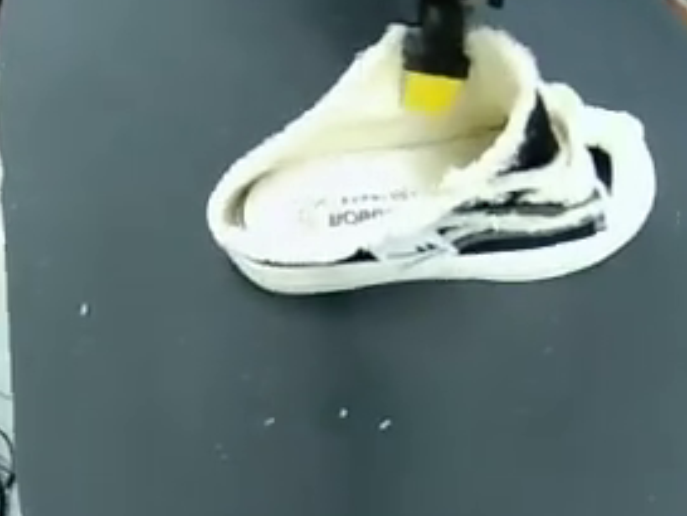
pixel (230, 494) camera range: 9.8 inches
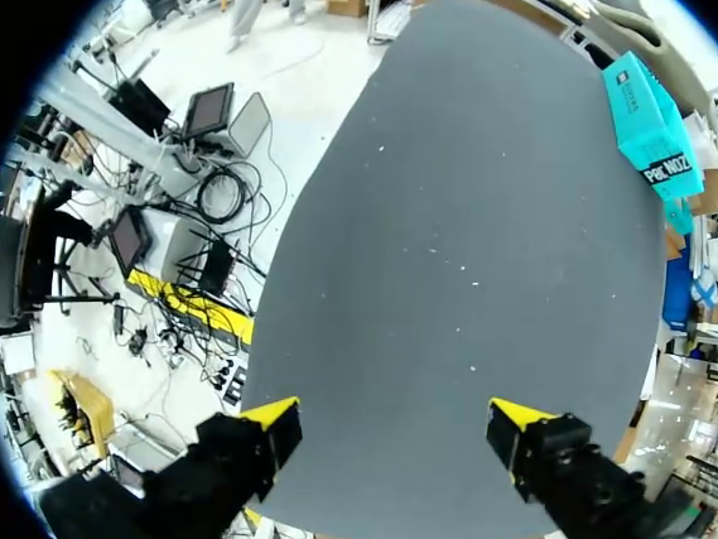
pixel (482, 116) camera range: 11.8 inches
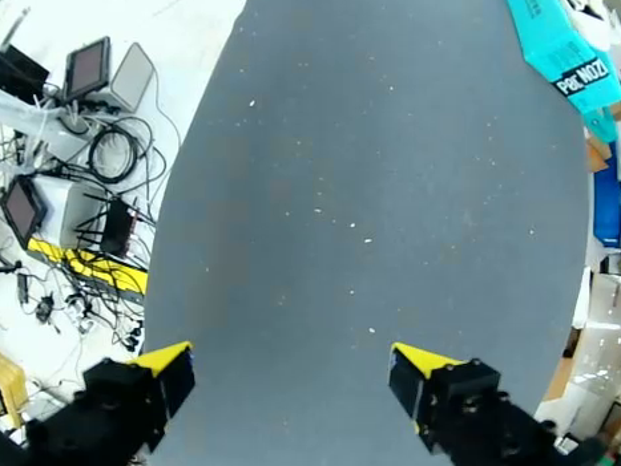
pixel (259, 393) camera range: 10.7 inches
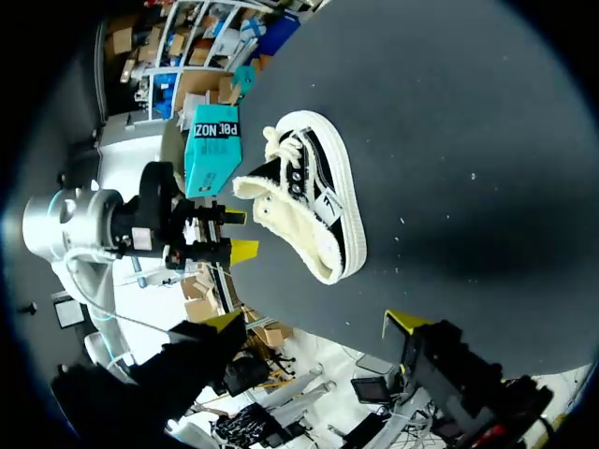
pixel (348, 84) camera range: 8.3 inches
